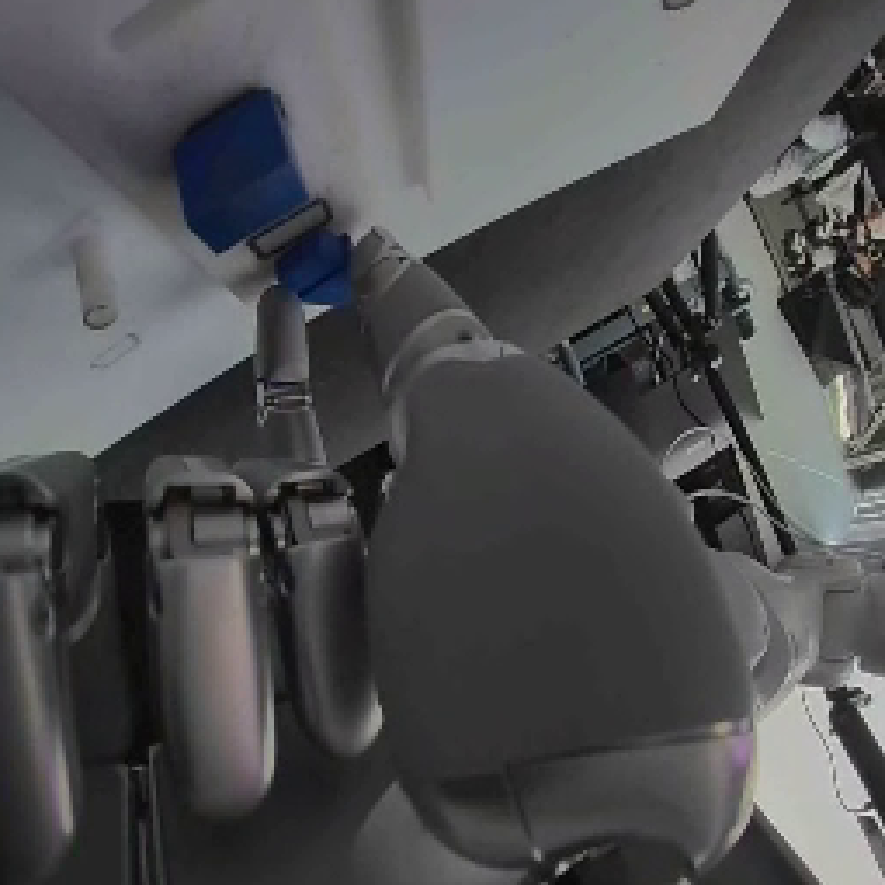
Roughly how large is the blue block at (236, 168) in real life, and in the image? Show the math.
Actual span ≈ 2.0 cm
Edges: (208, 118), (268, 224)
Span in the image = sqrt((268 - 208)^2 + (224 - 118)^2) = 122 px
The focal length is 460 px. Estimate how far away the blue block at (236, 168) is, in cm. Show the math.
Depth = focal length * actual span / span in the image = 460 * 2.0 / 122 = 7.5 cm
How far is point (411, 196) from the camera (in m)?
0.147
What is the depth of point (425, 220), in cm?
16.6
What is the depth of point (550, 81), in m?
0.114
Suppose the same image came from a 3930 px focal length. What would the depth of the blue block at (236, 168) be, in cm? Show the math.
Depth = focal length * actual span / span in the image = 3930 * 2.0 / 122 = 64.4 cm
